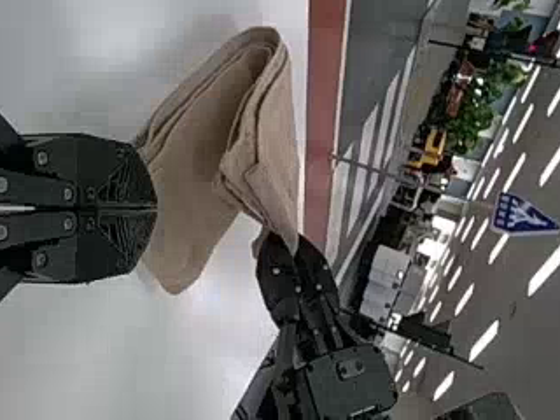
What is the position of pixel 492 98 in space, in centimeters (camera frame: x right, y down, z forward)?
(517.5, -270.5, 909.6)

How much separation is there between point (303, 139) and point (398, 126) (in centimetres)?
640.8

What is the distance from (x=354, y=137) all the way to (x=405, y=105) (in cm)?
281.1

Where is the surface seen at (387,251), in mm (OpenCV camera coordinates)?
(2461, 943, 8645)

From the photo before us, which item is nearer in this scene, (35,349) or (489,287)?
(35,349)

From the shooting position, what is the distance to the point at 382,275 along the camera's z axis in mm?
8585

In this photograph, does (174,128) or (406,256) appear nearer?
(174,128)

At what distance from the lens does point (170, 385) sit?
486 mm

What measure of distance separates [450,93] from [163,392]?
10391mm

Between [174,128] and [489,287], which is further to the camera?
[489,287]

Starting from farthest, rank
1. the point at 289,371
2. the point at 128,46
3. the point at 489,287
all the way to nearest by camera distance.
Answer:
the point at 489,287 → the point at 289,371 → the point at 128,46

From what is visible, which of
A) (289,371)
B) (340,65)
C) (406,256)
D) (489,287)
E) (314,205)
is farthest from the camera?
(406,256)

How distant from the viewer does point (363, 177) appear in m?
5.492

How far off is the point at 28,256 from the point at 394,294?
8.958 meters

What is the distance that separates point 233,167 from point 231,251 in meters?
0.249

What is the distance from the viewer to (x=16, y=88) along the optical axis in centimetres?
20.2

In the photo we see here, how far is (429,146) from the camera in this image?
30.489 ft

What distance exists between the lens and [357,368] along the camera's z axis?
29.9 cm

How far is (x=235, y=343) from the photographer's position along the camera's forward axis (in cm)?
65.4

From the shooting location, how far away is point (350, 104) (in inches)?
146.52

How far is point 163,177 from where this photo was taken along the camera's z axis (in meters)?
0.307

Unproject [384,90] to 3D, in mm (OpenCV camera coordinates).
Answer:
(1319, -1518, 4770)

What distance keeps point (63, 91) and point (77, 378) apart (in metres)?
0.243
